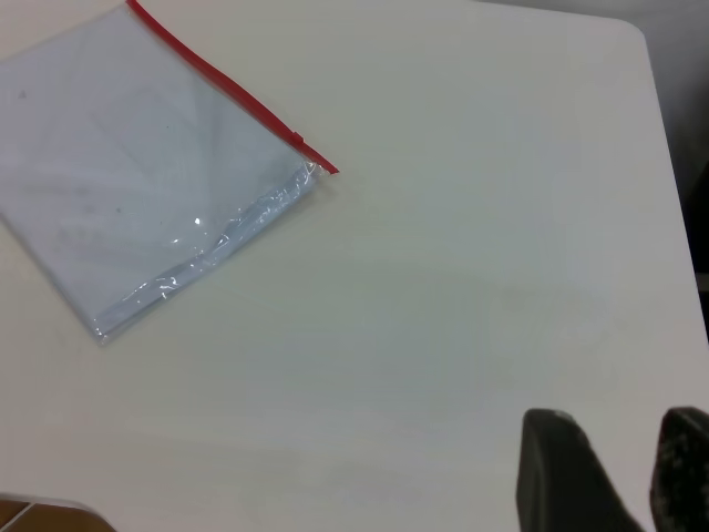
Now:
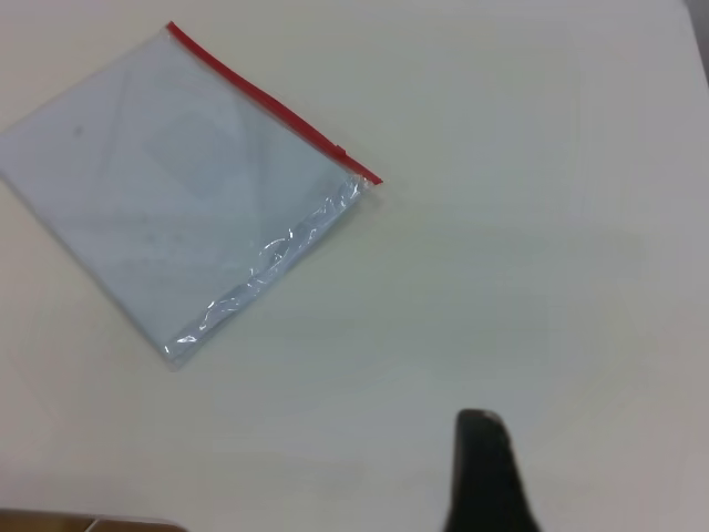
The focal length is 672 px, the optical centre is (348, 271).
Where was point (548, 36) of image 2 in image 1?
[512, 48]
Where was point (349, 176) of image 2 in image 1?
[305, 163]
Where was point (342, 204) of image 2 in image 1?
[296, 190]
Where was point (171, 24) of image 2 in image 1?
[132, 1]
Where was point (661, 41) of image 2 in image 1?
[620, 63]
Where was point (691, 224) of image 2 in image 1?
[640, 237]
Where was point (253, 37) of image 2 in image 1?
[216, 20]
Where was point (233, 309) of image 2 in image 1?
[171, 288]
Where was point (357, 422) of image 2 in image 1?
[294, 411]
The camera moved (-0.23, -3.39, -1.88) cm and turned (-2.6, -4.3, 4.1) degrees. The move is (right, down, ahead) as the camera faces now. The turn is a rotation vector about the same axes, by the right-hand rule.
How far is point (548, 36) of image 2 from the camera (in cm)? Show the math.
Same point in image 1: (512, 48)
Lens distortion: small
Corrected for the turn = (512, 48) rotated by (2.6, 4.3, -4.1) degrees = (552, -5)
Disparity in y = -5 - 36 = -41 px
Pixels from centre = -5 - 271 = -276 px
Depth = (focal length · move down - pixels from centre · move ahead) / disparity = (672 · (-3.39) - (-276) · (-1.88)) / (-41) = (-2278.08 - 518.88) / (-41) = -2796.96 / (-41) = 68.2 cm
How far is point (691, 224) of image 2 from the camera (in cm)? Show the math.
Same point in image 1: (640, 237)
Lens distortion: small
Corrected for the turn = (640, 237) rotated by (2.6, 4.3, -4.1) degrees = (699, 181)
Disparity in y = 181 - 224 = -43 px
Pixels from centre = 181 - 271 = -90 px
Depth = (focal length · move down - pixels from centre · move ahead) / disparity = (672 · (-3.39) - (-90) · (-1.88)) / (-43) = (-2278.08 - 169.2) / (-43) = -2447.28 / (-43) = 56.9 cm
